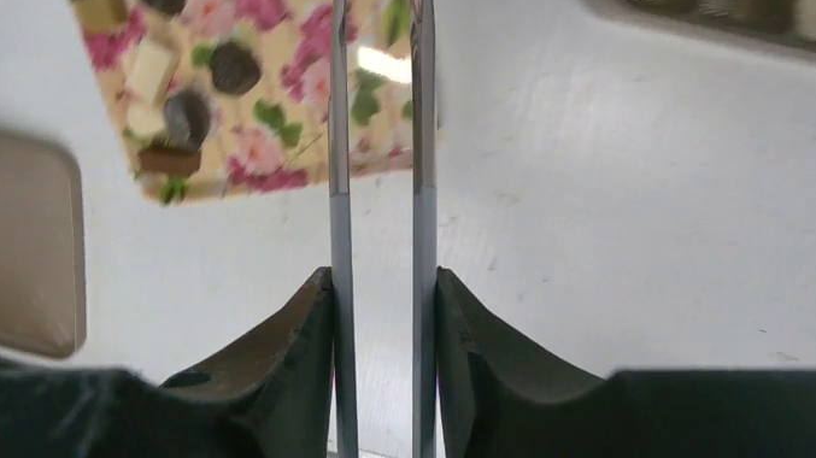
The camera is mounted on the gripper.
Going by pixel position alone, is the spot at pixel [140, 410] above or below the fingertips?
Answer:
below
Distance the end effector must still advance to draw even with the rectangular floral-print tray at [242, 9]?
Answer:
~0.212 meters
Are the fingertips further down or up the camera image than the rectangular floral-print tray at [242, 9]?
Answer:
down
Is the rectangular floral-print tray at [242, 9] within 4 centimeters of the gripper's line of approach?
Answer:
no
